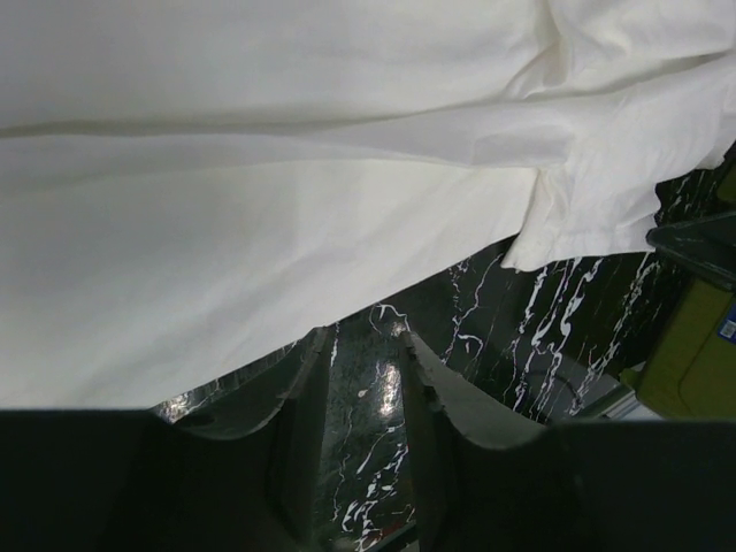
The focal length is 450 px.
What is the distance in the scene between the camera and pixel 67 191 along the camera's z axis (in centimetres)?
12.7

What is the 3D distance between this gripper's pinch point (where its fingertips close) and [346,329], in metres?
0.083

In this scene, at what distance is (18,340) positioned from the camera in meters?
0.135

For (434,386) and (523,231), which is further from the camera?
(523,231)

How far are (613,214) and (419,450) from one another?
31.3 centimetres

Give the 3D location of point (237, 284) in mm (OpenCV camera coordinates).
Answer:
(-51, 2, 172)

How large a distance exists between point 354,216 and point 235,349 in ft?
0.245

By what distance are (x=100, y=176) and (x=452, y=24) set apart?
0.455 feet

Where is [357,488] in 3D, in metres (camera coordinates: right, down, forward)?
(-0.009, 0.149, 0.320)

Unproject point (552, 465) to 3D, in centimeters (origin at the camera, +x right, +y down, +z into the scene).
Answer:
(1.4, 1.4, 3.4)

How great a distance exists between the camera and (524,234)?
278 millimetres

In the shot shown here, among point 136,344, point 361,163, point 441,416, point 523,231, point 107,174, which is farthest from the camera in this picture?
point 523,231

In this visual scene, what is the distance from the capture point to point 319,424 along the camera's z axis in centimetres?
11.0

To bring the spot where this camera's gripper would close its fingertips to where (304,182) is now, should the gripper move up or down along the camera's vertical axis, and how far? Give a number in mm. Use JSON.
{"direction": "up", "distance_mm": 56}

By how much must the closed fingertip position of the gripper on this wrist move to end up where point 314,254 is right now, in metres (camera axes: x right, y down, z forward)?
(-0.021, -0.030, 0.038)

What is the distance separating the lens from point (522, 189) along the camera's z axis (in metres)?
0.254

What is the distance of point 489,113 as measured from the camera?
209 millimetres

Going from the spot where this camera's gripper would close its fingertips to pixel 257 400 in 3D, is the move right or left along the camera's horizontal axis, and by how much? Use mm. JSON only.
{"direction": "left", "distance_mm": 19}

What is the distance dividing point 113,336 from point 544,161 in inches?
8.59

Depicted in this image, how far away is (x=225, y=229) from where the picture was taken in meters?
0.160

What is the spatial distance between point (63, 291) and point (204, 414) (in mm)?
92

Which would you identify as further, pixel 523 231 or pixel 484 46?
pixel 523 231

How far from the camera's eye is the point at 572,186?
0.280 m

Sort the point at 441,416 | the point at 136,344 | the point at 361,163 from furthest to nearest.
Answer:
the point at 361,163, the point at 136,344, the point at 441,416

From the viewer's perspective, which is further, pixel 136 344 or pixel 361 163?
pixel 361 163

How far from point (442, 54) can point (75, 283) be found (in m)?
0.156

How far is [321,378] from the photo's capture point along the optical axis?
0.112 meters
